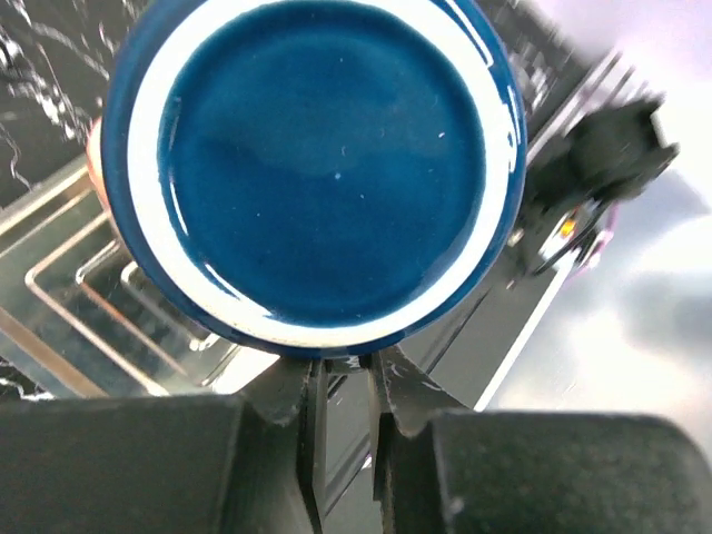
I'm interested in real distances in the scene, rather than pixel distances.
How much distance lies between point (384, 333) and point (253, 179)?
4.4cm

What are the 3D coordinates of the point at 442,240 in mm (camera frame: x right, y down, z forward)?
(18, -7, 95)

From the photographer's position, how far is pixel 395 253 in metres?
0.10

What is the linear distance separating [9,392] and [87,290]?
83mm

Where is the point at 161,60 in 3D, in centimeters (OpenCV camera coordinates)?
(-3.5, -3.7, 7.6)

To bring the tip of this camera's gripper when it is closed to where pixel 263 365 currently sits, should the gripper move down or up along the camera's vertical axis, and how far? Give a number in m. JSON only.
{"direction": "down", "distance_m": 0.059}

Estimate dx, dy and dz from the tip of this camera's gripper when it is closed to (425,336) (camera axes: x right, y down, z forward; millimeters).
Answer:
(68, 44, 272)

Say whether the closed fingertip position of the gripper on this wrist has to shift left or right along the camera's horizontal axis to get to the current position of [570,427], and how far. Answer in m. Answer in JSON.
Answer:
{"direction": "right", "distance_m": 0.018}

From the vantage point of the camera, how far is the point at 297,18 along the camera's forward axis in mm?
79

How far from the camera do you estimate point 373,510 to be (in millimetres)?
364

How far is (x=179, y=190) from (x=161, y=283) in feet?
0.06

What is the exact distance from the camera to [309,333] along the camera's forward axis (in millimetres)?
95

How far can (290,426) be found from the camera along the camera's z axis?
0.07 m

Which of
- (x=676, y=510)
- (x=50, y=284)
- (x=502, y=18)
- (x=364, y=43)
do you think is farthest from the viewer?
(x=502, y=18)

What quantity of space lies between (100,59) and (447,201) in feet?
1.33

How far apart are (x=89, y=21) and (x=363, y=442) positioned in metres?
0.44

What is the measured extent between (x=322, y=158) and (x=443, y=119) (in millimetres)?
26

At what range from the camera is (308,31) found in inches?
3.19

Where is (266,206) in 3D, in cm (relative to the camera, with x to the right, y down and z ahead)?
(-1.9, -1.3, 9.0)

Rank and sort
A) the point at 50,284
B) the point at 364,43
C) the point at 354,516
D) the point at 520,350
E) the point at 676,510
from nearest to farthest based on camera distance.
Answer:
the point at 676,510 → the point at 364,43 → the point at 50,284 → the point at 354,516 → the point at 520,350

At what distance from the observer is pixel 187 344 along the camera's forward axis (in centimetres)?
34.3

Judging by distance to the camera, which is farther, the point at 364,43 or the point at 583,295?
the point at 583,295

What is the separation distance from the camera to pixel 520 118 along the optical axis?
0.09 meters

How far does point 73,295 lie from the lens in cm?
32.2

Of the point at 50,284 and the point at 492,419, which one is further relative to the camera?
the point at 50,284

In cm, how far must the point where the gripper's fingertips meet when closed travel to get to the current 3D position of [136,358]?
24.9

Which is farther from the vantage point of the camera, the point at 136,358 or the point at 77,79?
the point at 77,79
